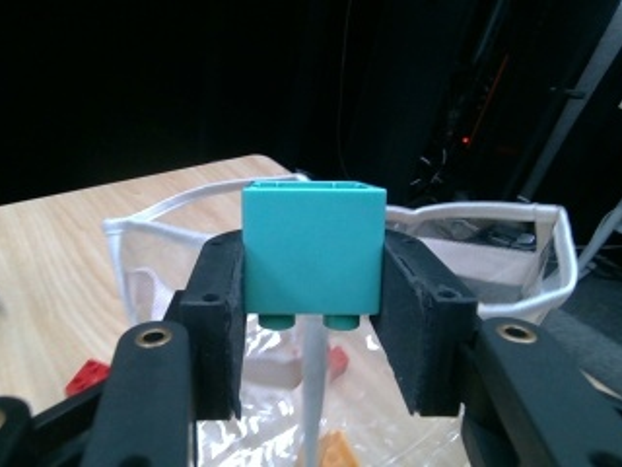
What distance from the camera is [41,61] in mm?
1101

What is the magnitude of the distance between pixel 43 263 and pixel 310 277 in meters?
0.422

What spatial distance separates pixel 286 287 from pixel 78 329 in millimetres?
338

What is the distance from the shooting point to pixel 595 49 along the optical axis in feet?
6.011

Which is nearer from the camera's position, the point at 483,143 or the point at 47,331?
the point at 47,331

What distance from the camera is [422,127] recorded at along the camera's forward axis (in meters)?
1.600

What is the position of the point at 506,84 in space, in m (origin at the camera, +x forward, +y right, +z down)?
(1.969, 0.871, -0.669)

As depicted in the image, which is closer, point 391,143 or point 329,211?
point 329,211

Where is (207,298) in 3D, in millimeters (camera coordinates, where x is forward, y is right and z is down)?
(74, -19, 12)

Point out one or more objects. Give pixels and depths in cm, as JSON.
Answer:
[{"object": "teal brick", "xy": [311, 257], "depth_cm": 10.3}]

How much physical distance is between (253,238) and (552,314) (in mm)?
1823

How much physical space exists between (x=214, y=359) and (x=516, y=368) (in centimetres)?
4.7

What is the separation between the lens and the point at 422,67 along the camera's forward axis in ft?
4.998

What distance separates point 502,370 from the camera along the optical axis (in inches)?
2.50

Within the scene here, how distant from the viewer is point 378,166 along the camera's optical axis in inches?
69.65

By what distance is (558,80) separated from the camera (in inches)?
56.23

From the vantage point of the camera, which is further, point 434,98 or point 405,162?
point 405,162

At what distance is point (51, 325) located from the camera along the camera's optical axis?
1.185ft
